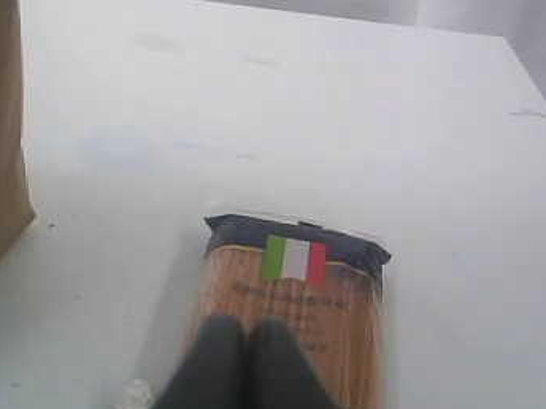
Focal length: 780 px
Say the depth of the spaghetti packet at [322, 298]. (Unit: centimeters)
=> Depth: 34.0 centimeters.
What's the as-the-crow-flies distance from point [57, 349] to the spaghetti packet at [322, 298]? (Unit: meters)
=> Estimated: 0.115 meters.
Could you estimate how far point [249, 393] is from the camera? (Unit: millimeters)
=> Roughly 106 millimeters.
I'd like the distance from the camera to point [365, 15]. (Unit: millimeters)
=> Around 784 millimeters.
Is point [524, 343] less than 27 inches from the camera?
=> yes
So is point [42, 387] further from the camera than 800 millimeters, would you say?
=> no
